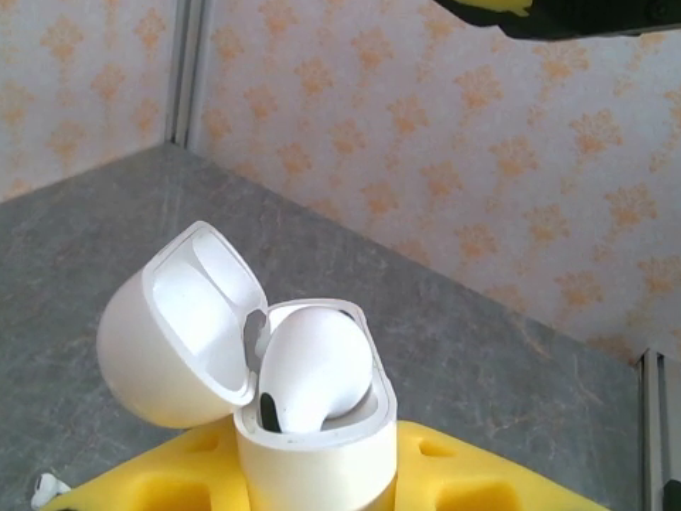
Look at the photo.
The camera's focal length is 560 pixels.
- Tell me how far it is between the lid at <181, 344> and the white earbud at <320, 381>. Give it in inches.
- ~0.7 in
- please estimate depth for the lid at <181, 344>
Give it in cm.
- ~6.0 cm
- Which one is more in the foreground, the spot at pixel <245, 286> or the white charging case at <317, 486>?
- The white charging case at <317, 486>
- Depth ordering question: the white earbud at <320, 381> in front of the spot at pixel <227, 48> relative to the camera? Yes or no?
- Yes
